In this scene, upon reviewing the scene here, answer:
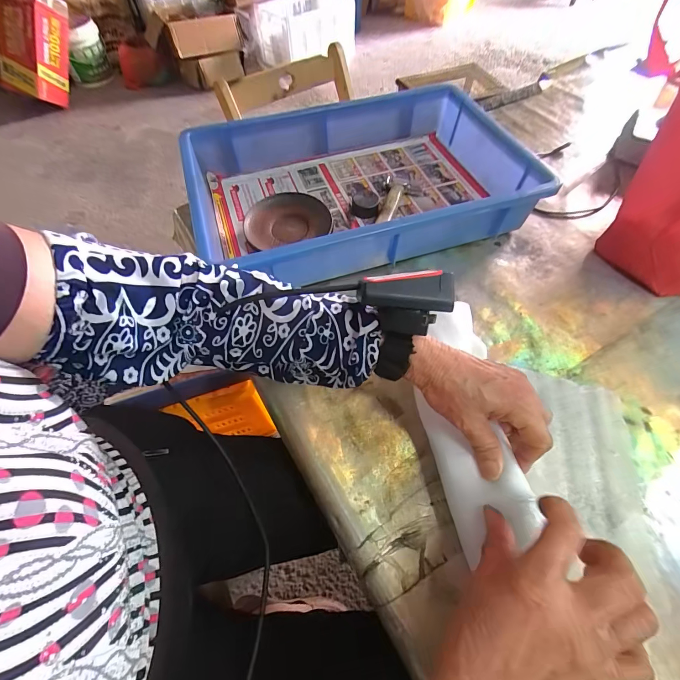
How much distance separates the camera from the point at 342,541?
0.294 m

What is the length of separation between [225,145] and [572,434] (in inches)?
22.84

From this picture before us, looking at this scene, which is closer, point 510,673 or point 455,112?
point 510,673

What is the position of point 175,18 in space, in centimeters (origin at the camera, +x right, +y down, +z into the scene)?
(-79.4, -154.9, 163.0)

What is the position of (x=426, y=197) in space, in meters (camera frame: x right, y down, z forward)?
(0.131, -0.215, 0.513)

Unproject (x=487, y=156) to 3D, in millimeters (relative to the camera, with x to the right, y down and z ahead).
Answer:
(215, -267, 494)

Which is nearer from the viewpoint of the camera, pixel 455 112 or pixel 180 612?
pixel 180 612

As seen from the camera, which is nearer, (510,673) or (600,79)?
(510,673)

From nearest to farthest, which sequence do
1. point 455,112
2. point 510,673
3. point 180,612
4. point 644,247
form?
point 510,673
point 180,612
point 644,247
point 455,112

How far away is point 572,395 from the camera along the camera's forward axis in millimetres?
345

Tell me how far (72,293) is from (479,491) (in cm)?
31.1

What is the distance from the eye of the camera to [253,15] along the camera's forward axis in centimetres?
176.9

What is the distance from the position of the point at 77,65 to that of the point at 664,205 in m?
2.883

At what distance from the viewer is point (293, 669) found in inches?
13.41

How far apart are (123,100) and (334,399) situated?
2.274 m

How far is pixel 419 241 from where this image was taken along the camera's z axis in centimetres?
40.4

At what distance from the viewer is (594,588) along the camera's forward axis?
18.9cm

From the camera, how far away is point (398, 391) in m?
0.351

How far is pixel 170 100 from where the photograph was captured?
1743mm

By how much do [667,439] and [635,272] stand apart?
20.6 cm

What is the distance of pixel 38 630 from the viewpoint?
156 mm

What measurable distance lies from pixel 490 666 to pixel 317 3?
2408 millimetres

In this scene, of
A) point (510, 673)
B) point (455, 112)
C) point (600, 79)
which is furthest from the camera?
point (600, 79)
